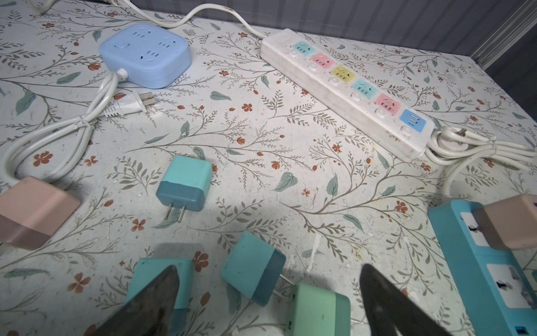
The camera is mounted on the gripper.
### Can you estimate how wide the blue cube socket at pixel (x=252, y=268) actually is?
Roughly 44 mm

